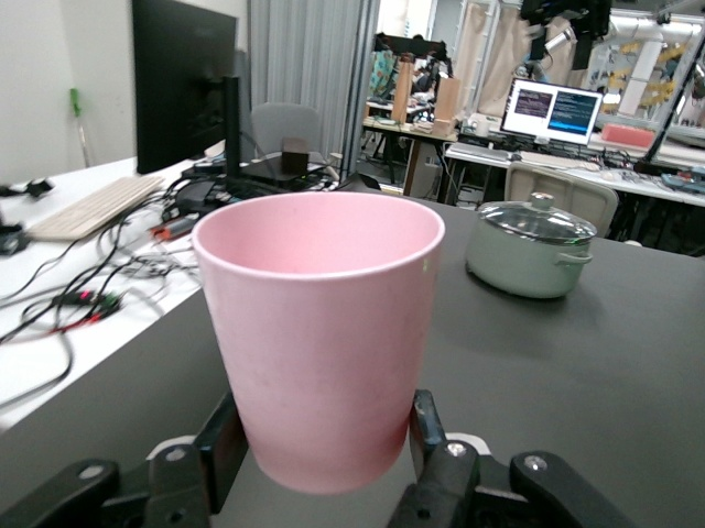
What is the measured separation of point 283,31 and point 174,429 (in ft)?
7.979

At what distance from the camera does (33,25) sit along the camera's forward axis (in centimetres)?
204.8

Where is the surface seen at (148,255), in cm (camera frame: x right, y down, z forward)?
(-41.2, -2.6, 84.3)

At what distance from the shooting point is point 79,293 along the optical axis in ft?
2.253

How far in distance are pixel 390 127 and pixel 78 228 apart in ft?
7.168

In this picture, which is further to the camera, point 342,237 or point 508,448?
point 508,448

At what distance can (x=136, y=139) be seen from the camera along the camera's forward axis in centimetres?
78.9

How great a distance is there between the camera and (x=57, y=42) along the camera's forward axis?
7.110 feet

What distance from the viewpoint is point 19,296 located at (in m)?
0.675

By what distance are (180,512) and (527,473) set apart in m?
0.078

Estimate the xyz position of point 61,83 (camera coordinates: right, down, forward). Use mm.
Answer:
(-1549, -978, 2224)

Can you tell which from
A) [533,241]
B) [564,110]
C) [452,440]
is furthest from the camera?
[564,110]

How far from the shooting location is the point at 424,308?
11.2 cm

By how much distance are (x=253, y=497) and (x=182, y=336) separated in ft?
0.953

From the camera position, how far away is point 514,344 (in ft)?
2.376

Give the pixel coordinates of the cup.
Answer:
[321, 329]

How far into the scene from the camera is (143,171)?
2.695 feet

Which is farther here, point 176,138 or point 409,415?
point 176,138
